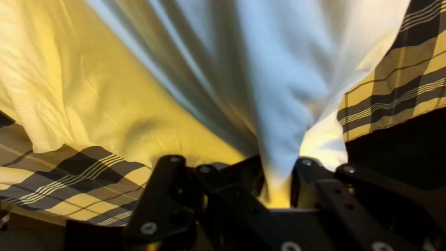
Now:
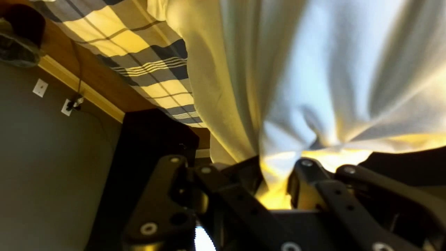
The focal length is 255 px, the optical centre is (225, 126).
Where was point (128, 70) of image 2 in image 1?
[20, 200]
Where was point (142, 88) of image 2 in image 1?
[46, 210]
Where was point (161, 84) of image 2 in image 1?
[67, 201]
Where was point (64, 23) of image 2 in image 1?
out of view
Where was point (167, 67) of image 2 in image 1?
[65, 185]
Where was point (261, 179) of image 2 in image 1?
on the gripper
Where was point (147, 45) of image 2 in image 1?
[30, 173]
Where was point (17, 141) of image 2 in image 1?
out of view
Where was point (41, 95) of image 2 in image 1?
out of view
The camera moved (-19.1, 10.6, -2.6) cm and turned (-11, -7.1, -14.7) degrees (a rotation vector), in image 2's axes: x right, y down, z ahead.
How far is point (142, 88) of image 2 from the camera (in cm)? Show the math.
Match in image 1: (46, 210)
Lens distortion: small
Corrected for the turn = (46, 210) rotated by (11, 7.1, 14.7) degrees = (86, 116)
Parallax in x = 86 − 142 = -56 px
Pixels from centre = 86 − 225 = -139 px
Depth = (focal length × move right − pixels from centre × move ahead) / parallax = (255 × (-19.1) − (-139) × (-2.6)) / (-56) = (-4870.5 − 361.4) / (-56) = -5231.9 / (-56) = 93.4 cm
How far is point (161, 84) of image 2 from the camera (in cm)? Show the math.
Match in image 1: (67, 201)
Lens distortion: small
Corrected for the turn = (67, 201) rotated by (11, 7.1, 14.7) degrees = (104, 113)
Parallax in x = 104 − 161 = -57 px
Pixels from centre = 104 − 225 = -121 px
Depth = (focal length × move right − pixels from centre × move ahead) / parallax = (255 × (-19.1) − (-121) × (-2.6)) / (-57) = (-4870.5 − 314.6) / (-57) = -5185.1 / (-57) = 91.0 cm
